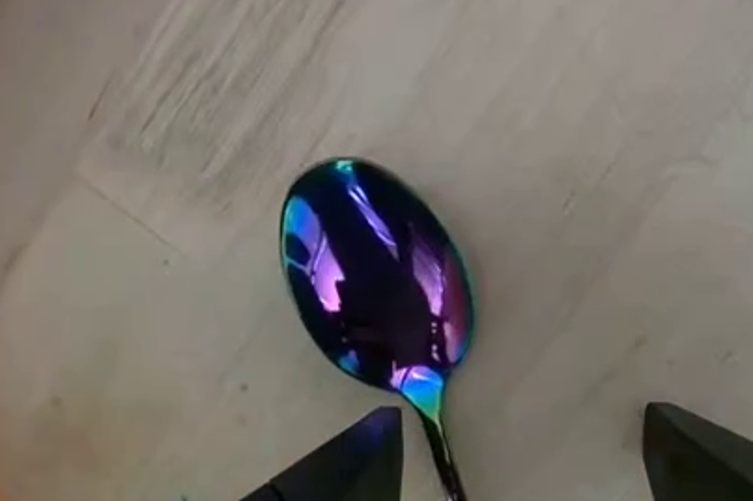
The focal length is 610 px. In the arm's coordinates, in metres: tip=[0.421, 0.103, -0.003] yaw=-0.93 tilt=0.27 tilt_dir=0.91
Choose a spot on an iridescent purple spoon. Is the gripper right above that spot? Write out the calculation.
Iridescent purple spoon: at (372, 262)
Spot straight below the gripper: (518, 423)
Error right in the picture ≈ -0.024 m
Error up in the picture ≈ 0.029 m
Picture right, in the arm's axes = (cos(yaw), sin(yaw)) = (cos(-0.93), sin(-0.93)) = (0.598, -0.802)
Picture up, in the arm's axes = (-sin(yaw), cos(yaw)) = (0.802, 0.598)
Move = error right · picture right + error up · picture up = -0.024 · (0.598, -0.802) + 0.029 · (0.802, 0.598) = (0.009, 0.037) m
Target = tip + move = (0.421, 0.103) + (0.009, 0.037) = (0.430, 0.140) m
Length of the move = √(0.009² + 0.037²) = 0.038 m
Lined up (within 0.02 m)? 0.038 ≥ 0.02, so no
